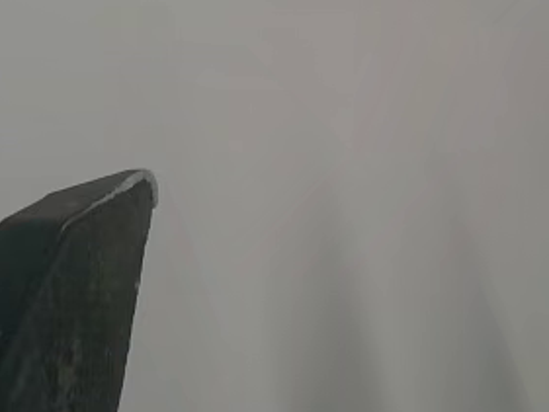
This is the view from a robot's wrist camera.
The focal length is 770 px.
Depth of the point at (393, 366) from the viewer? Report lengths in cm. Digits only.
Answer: 16.2
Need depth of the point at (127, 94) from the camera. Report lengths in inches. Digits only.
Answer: 8.1
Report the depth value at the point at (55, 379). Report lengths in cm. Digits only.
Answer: 7.2
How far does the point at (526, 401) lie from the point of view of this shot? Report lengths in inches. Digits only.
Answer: 6.0
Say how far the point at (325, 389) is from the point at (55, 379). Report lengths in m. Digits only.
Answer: 0.098
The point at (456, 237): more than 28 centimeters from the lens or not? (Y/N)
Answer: N
